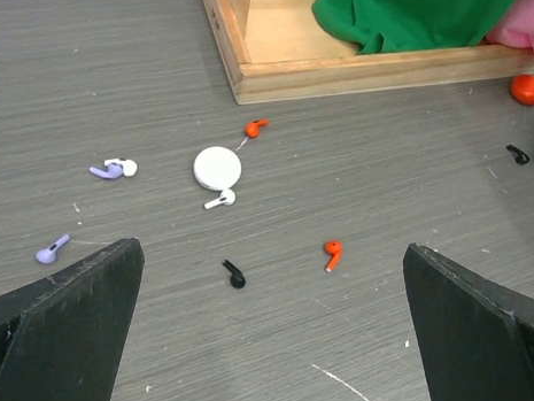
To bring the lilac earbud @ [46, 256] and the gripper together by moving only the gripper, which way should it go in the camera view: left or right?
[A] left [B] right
[A] left
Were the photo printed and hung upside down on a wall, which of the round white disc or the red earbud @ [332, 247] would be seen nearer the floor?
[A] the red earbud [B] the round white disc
[B] the round white disc
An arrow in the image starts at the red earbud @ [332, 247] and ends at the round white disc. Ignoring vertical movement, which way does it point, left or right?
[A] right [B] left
[B] left
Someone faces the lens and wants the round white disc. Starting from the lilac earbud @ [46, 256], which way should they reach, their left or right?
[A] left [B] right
[A] left
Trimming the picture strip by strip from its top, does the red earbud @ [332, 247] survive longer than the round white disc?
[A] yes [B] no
[A] yes
